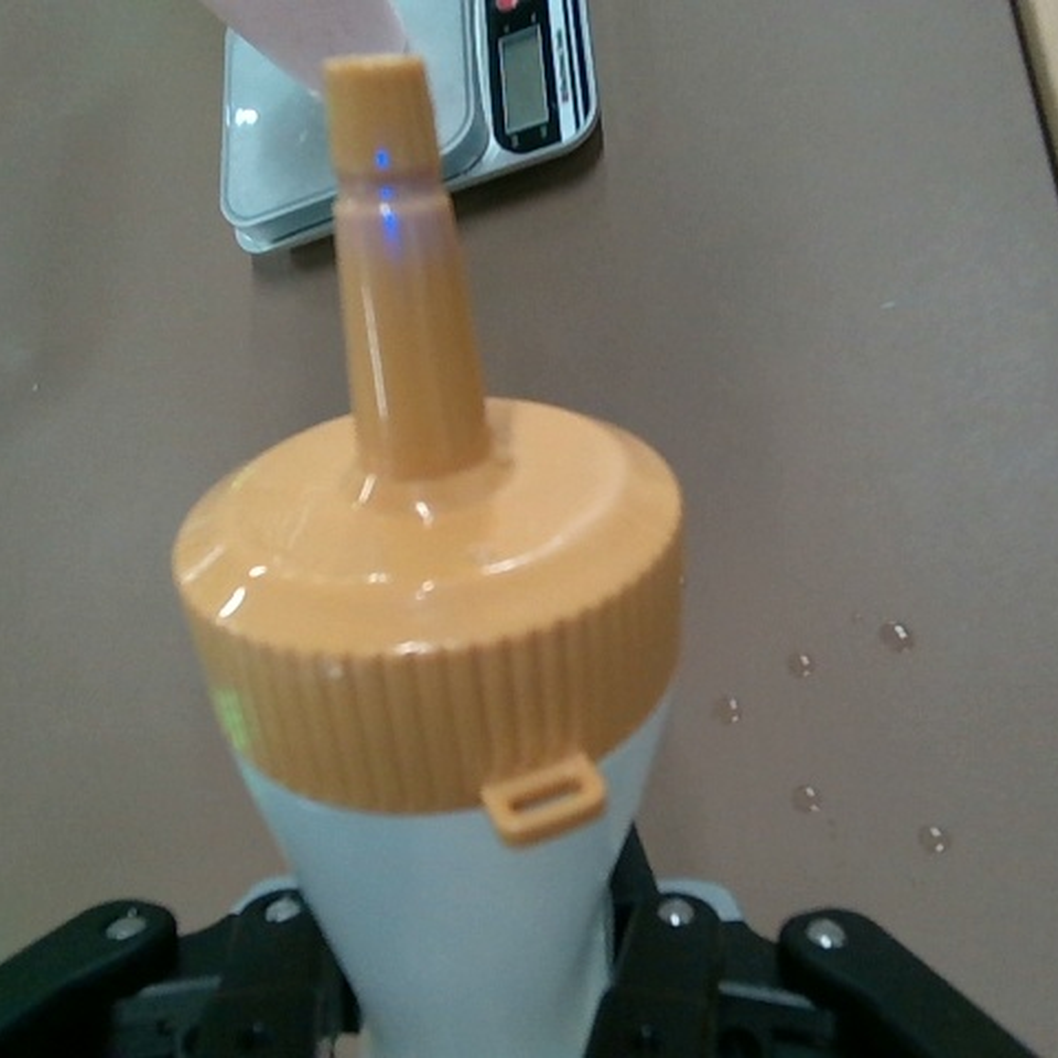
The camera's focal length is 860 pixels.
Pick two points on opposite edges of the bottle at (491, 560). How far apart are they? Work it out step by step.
Actual span ≈ 4.8 cm
Opposite edges: (175, 550), (679, 567)
Span in the image = √((679 - 175)² + (567 - 550)²) = 504 px
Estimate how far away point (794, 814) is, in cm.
31.0
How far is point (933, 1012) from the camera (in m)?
0.095
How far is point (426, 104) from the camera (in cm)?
7.2
